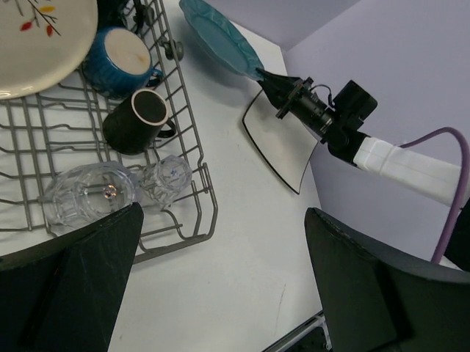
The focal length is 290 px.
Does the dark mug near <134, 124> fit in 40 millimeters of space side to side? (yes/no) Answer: No.
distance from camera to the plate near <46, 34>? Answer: 285 millimeters from the camera.
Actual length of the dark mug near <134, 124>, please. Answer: close to 95 millimeters
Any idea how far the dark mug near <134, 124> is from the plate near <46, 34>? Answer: About 121 millimeters, straight-line.
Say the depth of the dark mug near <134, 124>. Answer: I'd say 344 millimeters.
